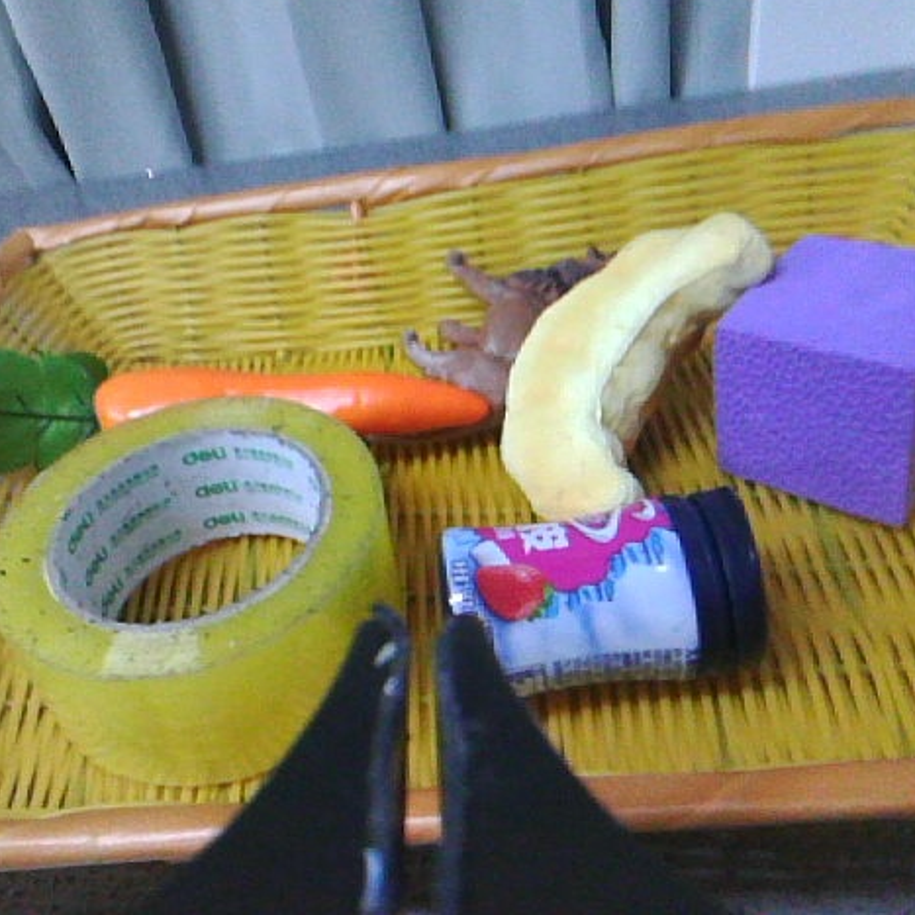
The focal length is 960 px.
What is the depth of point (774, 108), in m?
0.55
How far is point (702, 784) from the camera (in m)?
0.17
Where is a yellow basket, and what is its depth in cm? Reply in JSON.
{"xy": [616, 743], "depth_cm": 25.3}
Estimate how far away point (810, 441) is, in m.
0.29
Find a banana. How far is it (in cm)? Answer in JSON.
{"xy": [616, 359], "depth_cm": 31.0}
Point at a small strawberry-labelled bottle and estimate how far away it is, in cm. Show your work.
Position in the image: (608, 588)
Opposite edges: (595, 521), (617, 680)
Size in pixels = √((617 - 595)² + (680 - 521)²) = 161 px
Actual size ≈ 4.1 cm
Distance = focal length × actual size / size in pixels = 960 × 4.1 / 161 = 24.4 cm
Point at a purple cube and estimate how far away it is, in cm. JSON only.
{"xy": [849, 367], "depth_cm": 26.7}
